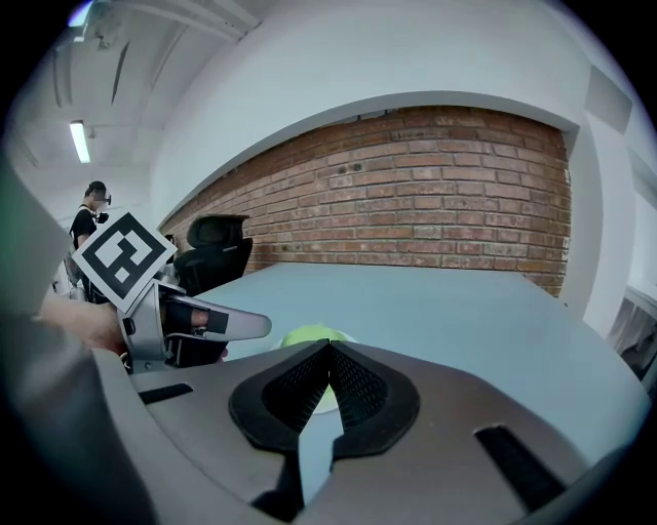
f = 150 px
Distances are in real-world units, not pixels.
how far away is the point at <354, 362> from the point at <404, 261>

approximately 0.612m

Would the point at <346, 371> be more than 0.2m from the camera in this shot? Yes or no?

no

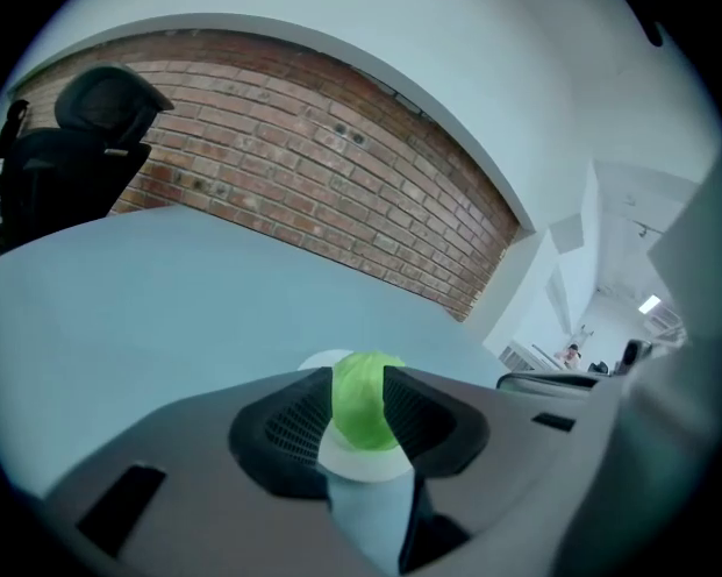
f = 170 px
how far away is the point at <235, 330> from the point at <209, 305>

approximately 0.054m

Would the point at <255, 202> be more than 0.4m from the camera in this shot? Yes or no?

yes

